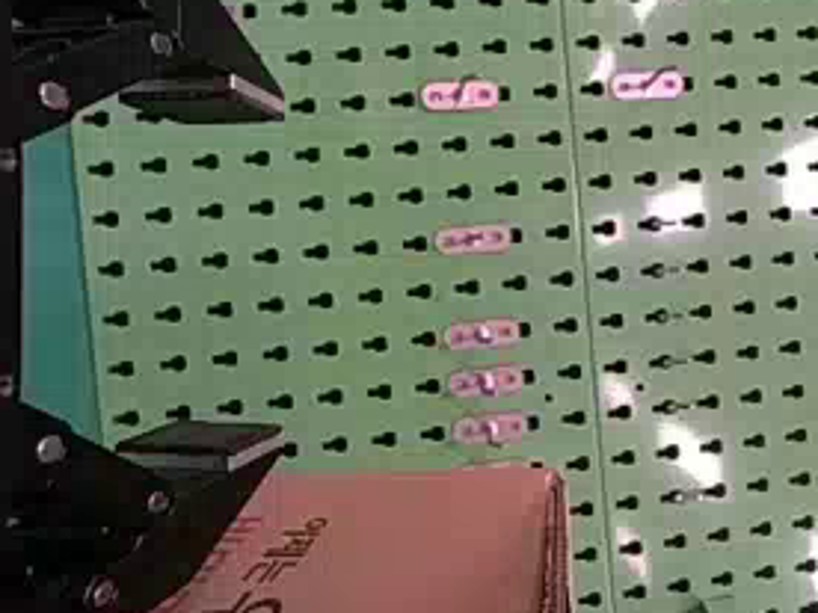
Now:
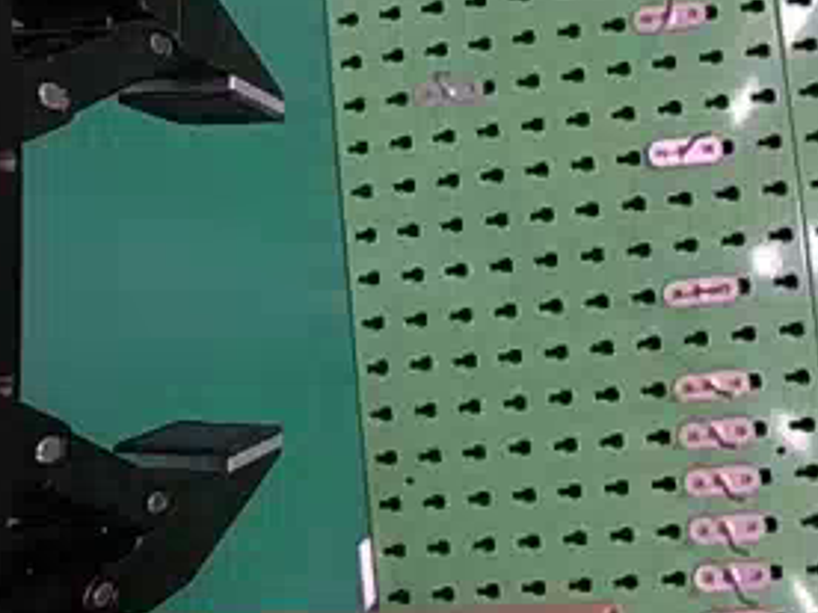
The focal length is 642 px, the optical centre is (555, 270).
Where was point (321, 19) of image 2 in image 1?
out of view
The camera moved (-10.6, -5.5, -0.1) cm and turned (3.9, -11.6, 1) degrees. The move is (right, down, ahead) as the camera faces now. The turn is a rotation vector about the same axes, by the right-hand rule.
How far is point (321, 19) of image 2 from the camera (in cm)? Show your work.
In image 1: out of view, so can't triangulate
Depth ≈ 71.7 cm
